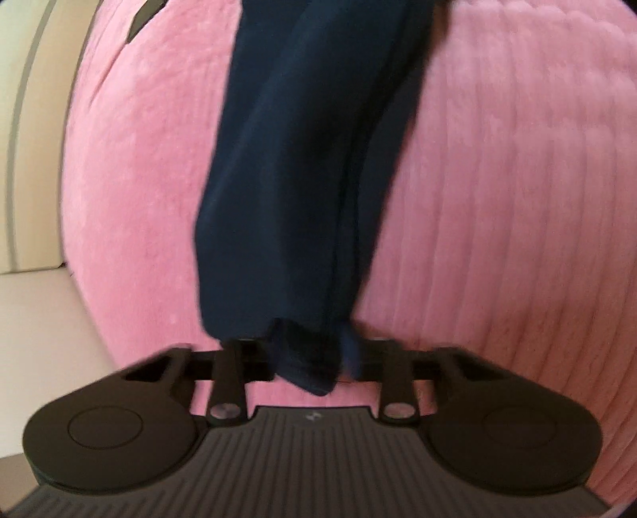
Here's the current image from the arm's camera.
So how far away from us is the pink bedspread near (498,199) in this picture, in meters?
0.102 m
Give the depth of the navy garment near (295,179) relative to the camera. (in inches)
5.4 in
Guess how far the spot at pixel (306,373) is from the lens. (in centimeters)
15.4 cm
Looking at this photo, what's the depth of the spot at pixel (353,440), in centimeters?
5.3 cm
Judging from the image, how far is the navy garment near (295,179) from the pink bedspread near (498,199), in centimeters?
9.0 cm
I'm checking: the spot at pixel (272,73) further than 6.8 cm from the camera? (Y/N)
Y
